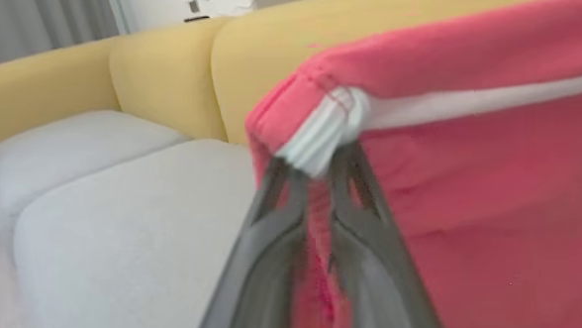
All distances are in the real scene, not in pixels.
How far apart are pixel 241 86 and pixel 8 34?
89.68 inches

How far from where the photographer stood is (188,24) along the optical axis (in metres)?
1.617

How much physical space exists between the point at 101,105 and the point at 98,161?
1084 millimetres

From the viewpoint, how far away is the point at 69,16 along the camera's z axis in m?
3.017

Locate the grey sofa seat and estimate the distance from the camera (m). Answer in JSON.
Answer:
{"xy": [117, 245], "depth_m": 0.824}

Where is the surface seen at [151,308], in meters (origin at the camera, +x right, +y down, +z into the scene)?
(-0.170, 0.177, 0.630)

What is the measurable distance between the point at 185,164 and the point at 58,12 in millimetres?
2360

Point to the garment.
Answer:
(524,166)

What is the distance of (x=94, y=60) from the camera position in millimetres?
2326

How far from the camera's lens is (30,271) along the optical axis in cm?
90.1

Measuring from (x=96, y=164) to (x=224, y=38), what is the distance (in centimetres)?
49.1

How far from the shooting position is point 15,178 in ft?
4.947

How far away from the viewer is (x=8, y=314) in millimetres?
1416

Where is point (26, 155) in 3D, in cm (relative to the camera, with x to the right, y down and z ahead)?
(-91.3, -3.3, 172.4)

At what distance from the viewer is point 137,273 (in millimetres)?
720

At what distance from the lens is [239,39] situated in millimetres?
1260
